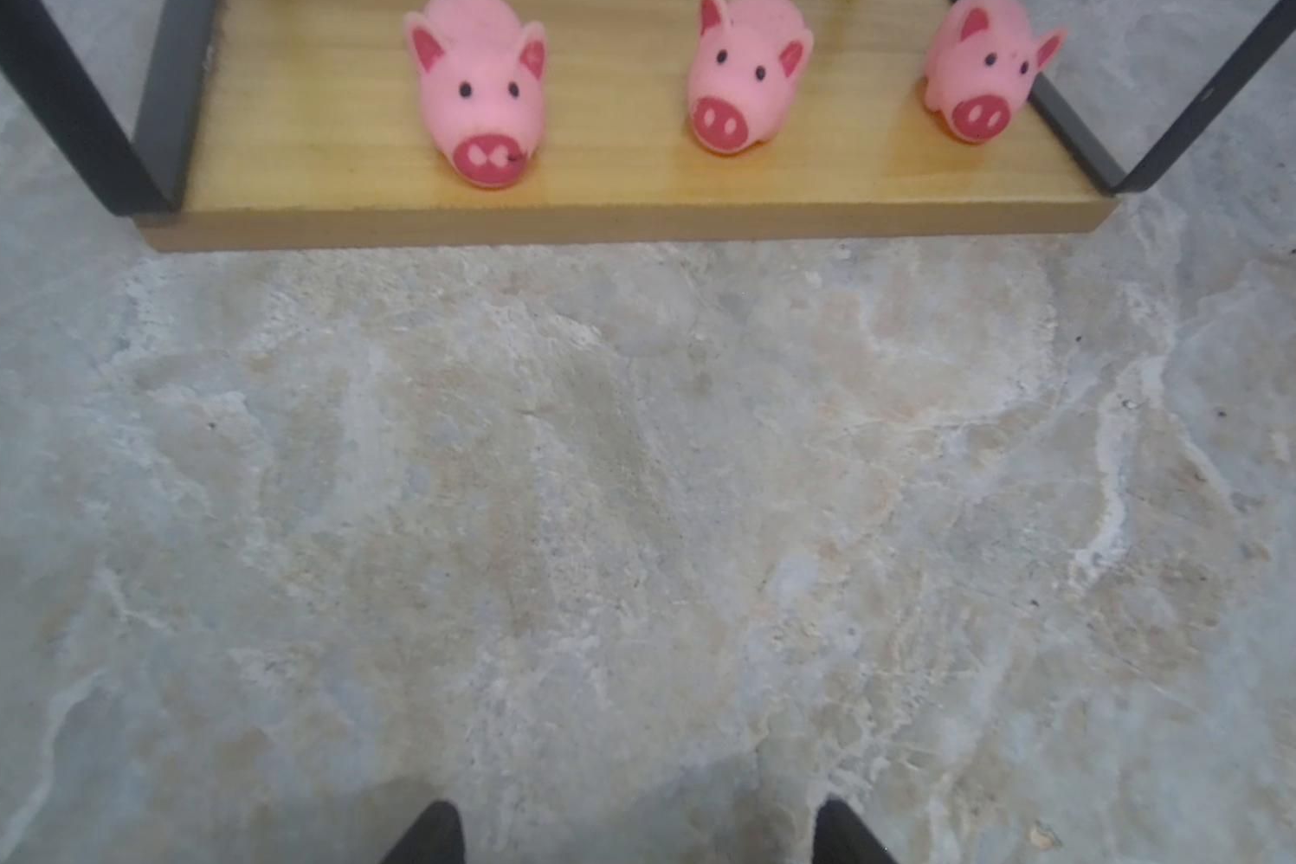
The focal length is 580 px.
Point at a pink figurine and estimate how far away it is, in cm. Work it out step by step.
Position in the image: (481, 58)
Edges: (420, 95), (543, 69)
Span in the image = √((543 - 420)² + (95 - 69)²) = 126 px
Actual span ≈ 3.0 cm
Distance = focal length · actual span / span in the image = 580 · 3.0 / 126 = 13.8 cm
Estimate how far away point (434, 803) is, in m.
0.097
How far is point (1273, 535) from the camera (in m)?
0.155
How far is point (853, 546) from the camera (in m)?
0.136
